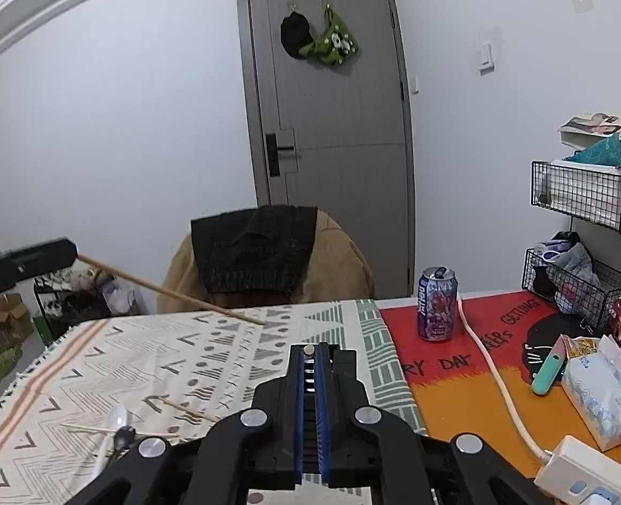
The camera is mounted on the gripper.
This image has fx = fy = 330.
Q1. Guess how far the table @ (197, 362) is from the lens. I need it in inches. Number only.
A1. 19.4

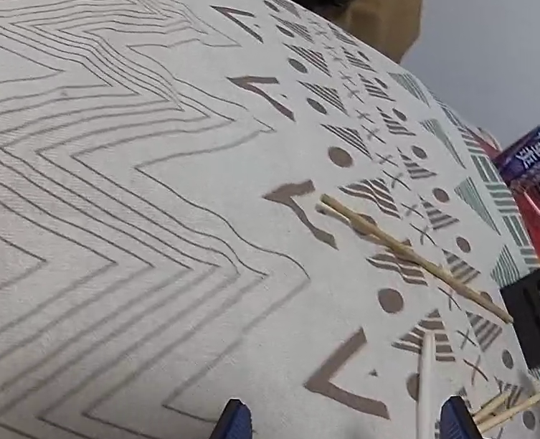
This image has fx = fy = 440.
Q2. Guess how far the patterned tablecloth @ (22, 239) is from the lens. I need it in inches. Number only.
A2. 4.7

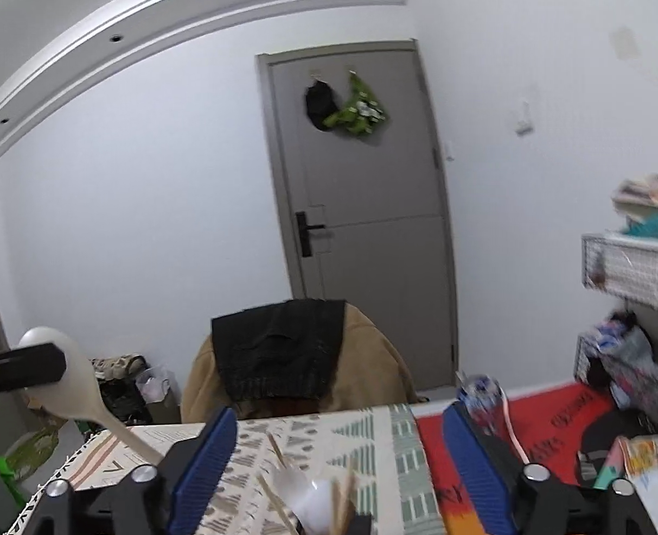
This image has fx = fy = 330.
Q3. Guess how far the patterned tablecloth @ (241, 516) is from the lens. I need it in inches. Number only.
A3. 13.2

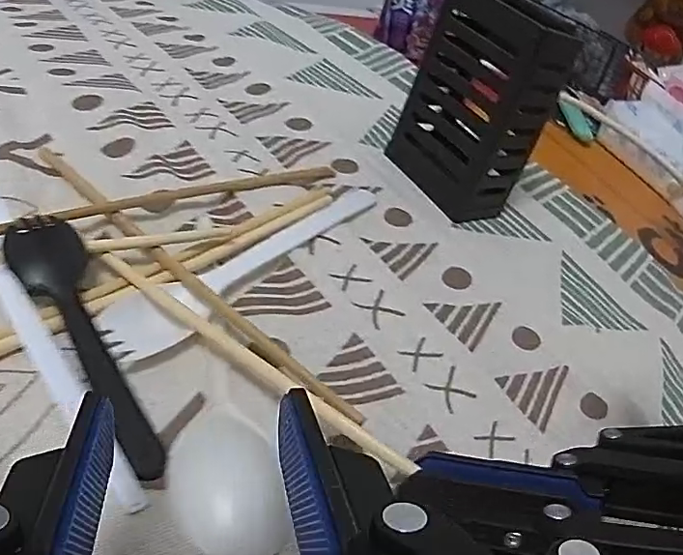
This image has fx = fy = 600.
Q4. Guess how far the white spoon @ (227, 490) is from the lens. I need it in inches. Number only.
A4. 6.5

